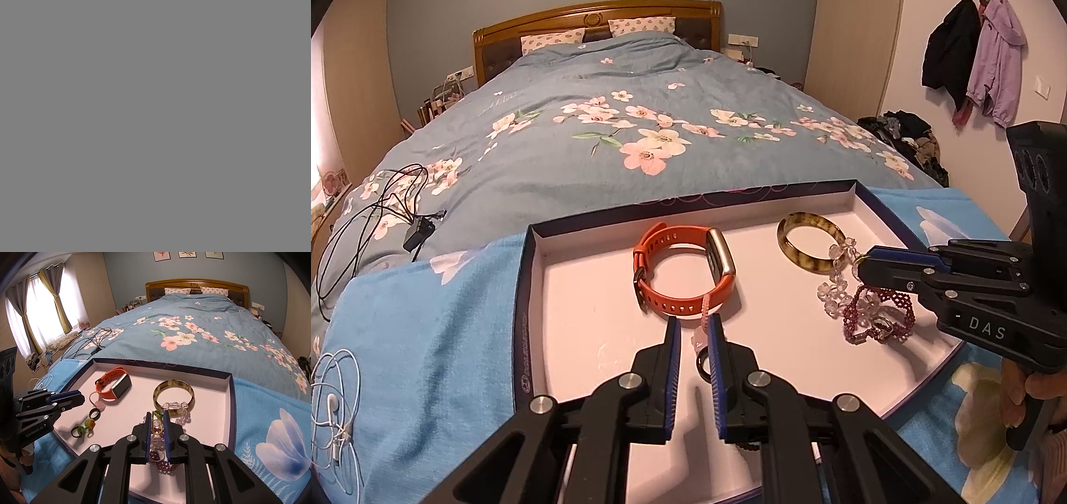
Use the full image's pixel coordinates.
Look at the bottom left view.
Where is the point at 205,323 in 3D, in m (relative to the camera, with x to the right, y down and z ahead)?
(0.315, -0.403, 0.638)

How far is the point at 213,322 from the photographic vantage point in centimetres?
66.6

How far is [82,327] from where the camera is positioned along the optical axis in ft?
6.299

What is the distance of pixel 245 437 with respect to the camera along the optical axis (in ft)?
0.374

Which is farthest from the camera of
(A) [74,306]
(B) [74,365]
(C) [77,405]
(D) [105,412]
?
(A) [74,306]

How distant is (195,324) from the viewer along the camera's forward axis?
0.600 meters

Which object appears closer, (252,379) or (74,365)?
(252,379)

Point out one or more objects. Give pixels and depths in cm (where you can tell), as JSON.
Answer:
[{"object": "pink cord charm", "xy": [99, 404]}, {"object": "orange smartwatch", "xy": [114, 385], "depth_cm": 18.3}, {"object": "green-and-amber bead bracelet", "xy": [83, 429]}, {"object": "black ring", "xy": [95, 413]}, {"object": "tortoiseshell bangle", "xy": [172, 395]}, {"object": "purple bead bracelet", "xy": [165, 463]}]

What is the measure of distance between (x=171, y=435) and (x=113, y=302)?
120.48 inches

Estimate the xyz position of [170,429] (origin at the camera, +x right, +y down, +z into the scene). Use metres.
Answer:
(0.012, 0.035, 0.091)

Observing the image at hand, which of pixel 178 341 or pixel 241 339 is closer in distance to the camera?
pixel 178 341

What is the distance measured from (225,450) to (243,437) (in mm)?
91

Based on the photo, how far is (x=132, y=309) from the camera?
131.3 cm

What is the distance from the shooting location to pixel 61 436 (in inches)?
5.93

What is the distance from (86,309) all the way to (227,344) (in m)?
2.458

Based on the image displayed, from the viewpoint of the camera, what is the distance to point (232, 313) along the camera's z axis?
33.77 inches

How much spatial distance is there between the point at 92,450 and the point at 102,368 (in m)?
0.235

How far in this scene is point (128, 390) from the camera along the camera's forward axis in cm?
20.5
